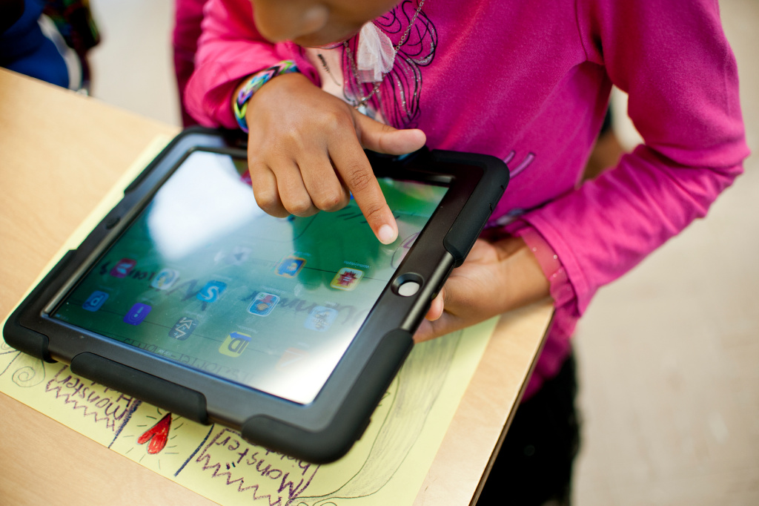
[INFO] estimated depth of the tablet: 34.9 centimetres.
[INFO] the tablet at 257,292 to the spot at pixel 172,312 dist: 5.4 centimetres.
[INFO] depth reading for the spot at pixel 573,4: 34.2 centimetres.
[INFO] camera range to the spot at pixel 372,196: 35.5 centimetres.
[INFO] viewer distance to the spot at pixel 172,312: 35.4 centimetres.
[INFO] measured depth of the spot at pixel 38,400: 37.1 centimetres.
